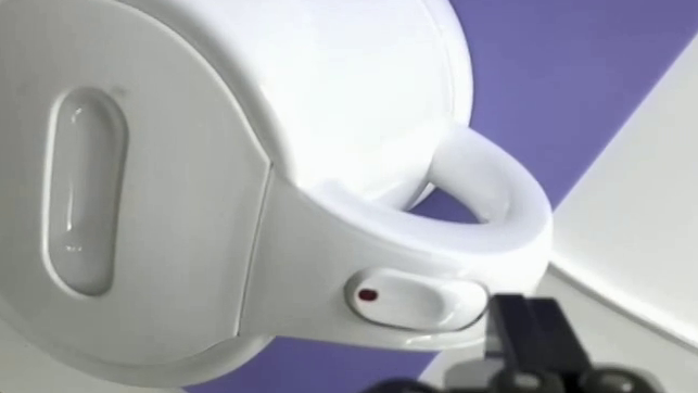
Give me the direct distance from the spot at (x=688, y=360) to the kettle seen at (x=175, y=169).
approx. 0.265 m
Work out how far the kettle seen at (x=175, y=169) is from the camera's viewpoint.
approx. 0.204 m
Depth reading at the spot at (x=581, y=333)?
approx. 0.370 m
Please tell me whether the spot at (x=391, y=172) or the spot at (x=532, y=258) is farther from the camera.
the spot at (x=391, y=172)
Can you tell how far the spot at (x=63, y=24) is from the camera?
approx. 0.204 m
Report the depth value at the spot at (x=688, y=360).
approx. 0.356 m
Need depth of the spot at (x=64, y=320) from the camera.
approx. 0.234 m
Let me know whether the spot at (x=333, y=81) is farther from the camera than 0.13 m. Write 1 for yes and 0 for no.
1
